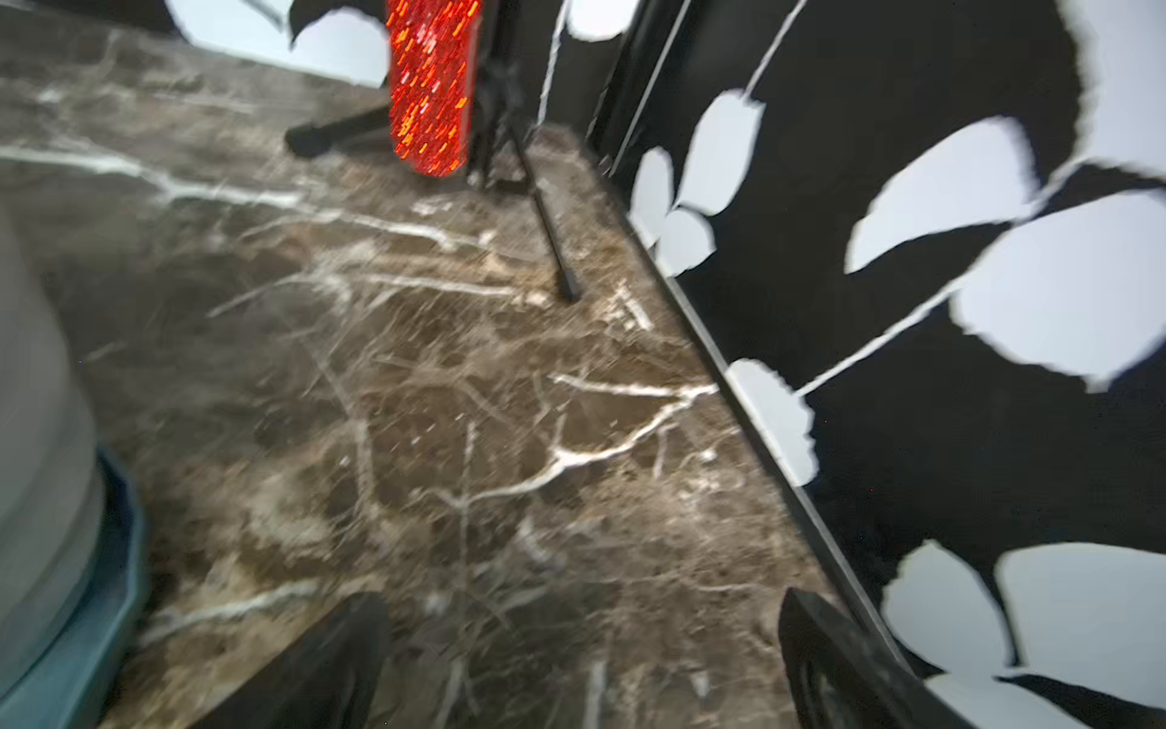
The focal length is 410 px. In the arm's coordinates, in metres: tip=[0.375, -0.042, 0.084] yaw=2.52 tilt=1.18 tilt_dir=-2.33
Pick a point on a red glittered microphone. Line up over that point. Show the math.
Red glittered microphone: at (431, 26)
Spot straight below the gripper: (512, 655)
Error right in the image ≈ -0.079 m
Error up in the image ≈ 0.189 m
Image right, in the arm's axes = (cos(yaw), sin(yaw)) = (cos(2.52), sin(2.52)) = (-0.813, 0.582)
Image up, in the arm's axes = (-sin(yaw), cos(yaw)) = (-0.582, -0.813)
Move = error right × image right + error up × image up = -0.079 × (-0.813, 0.582) + 0.189 × (-0.582, -0.813) = (-0.046, -0.200) m
New position = tip + move = (0.375, -0.042) + (-0.046, -0.200) = (0.329, -0.242) m
Length of the move = √((-0.046)² + (-0.200)²) = 0.205 m
Already lined up (within 0.02 m)? 0.205 ≥ 0.02, so no
